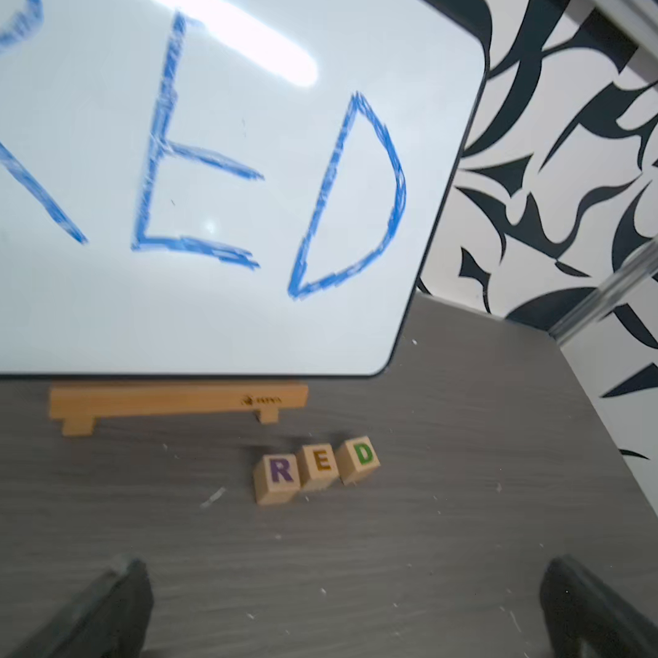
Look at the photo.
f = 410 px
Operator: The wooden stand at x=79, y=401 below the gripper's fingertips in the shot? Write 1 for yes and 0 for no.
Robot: 0
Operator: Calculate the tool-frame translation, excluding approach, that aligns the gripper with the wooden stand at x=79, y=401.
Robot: left: 6.8in; down: 2.7in
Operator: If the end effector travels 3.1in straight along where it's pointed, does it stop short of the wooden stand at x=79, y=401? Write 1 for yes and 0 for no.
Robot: 1
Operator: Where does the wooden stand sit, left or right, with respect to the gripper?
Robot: left
